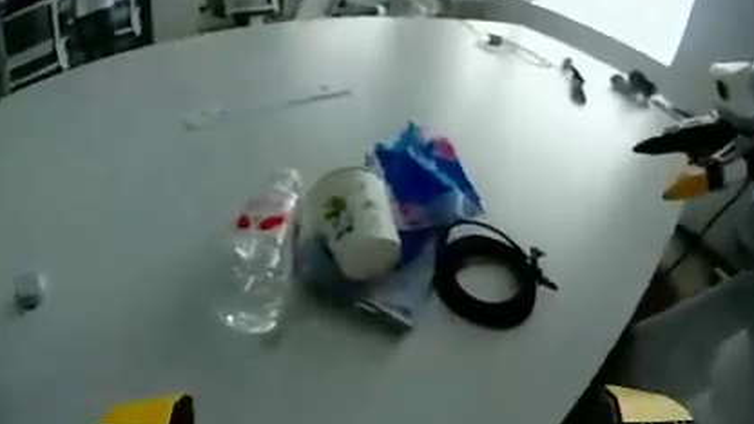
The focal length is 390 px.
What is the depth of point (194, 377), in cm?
24.8
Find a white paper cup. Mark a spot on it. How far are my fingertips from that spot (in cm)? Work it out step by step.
Where the fingertips would meet: at (375, 384), depth ~ 12.4 cm
White paper cup: at (348, 202), depth ~ 31.4 cm
Forward = object depth - fingertip depth = 31.4 - 12.4 = 19.0 cm
Right of the fingertips ~ -2.6 cm
Down from the fingertips ~ -7.8 cm
Straight-line distance = sqrt(forward**2 + right**2 + down**2) = sqrt(19.0**2 + (-2.6)**2 + (-7.8)**2) = 20.7 cm
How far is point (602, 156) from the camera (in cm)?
64.9
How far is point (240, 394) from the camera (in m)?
0.247
